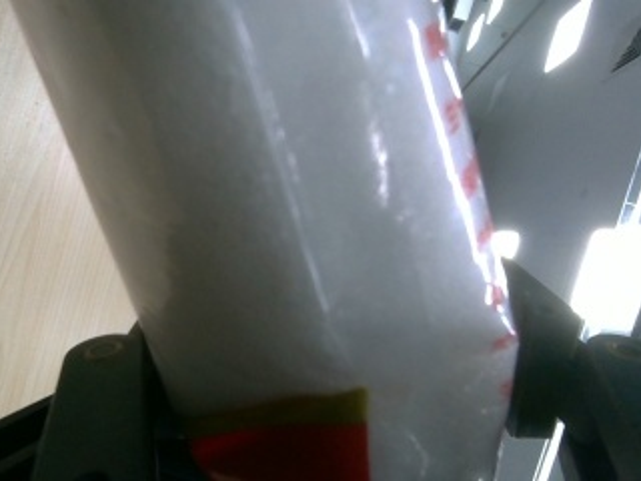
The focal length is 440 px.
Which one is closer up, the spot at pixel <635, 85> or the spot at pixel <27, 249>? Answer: the spot at pixel <27, 249>
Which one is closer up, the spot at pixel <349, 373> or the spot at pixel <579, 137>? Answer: the spot at pixel <349, 373>
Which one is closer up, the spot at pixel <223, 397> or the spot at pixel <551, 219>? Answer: the spot at pixel <223, 397>
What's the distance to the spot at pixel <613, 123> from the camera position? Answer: around 2.42 meters
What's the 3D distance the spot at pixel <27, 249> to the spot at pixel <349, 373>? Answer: around 0.29 meters
